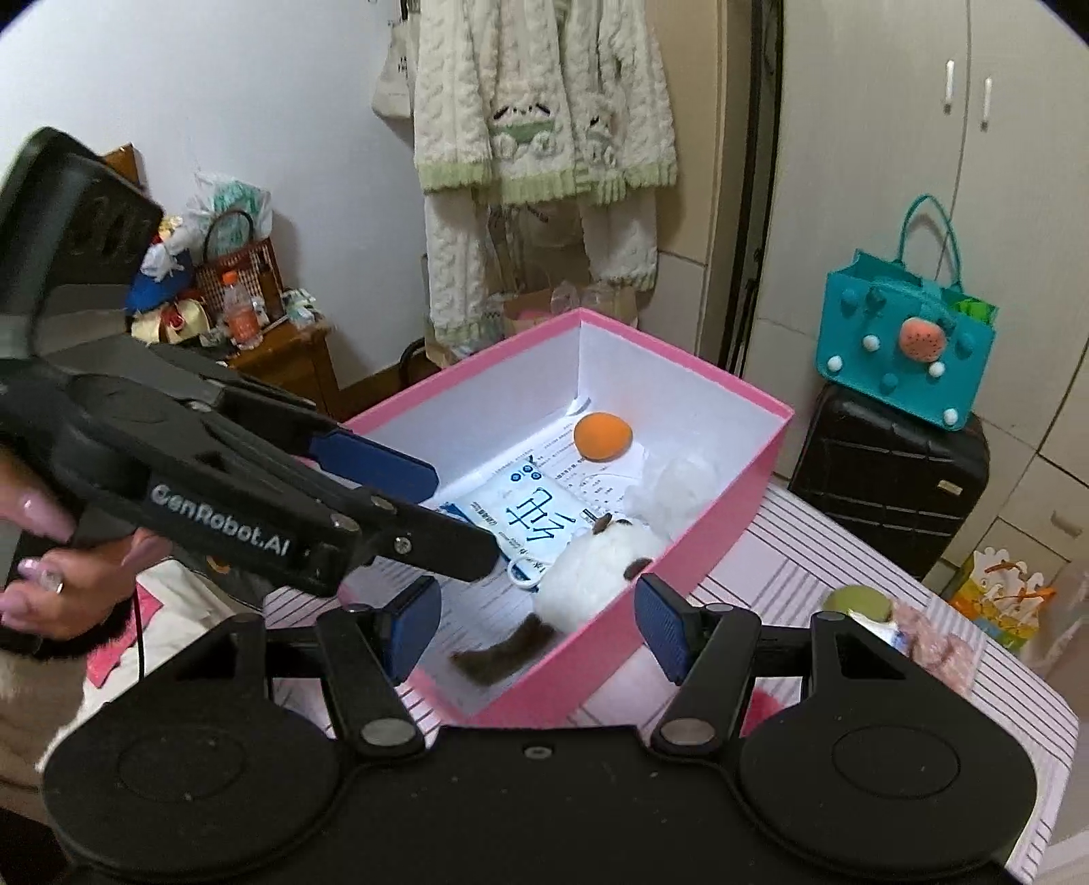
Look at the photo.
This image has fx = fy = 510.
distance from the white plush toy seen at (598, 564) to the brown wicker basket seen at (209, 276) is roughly 44.1 inches
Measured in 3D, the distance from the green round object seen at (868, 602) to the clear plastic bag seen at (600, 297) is 37.1 inches.
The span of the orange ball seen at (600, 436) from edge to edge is 1.9 inches.
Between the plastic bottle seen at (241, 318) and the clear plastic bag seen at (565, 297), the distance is 28.5 inches.
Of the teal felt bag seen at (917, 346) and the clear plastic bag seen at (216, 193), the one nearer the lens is the teal felt bag.
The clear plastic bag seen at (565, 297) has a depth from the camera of 44.6 inches.
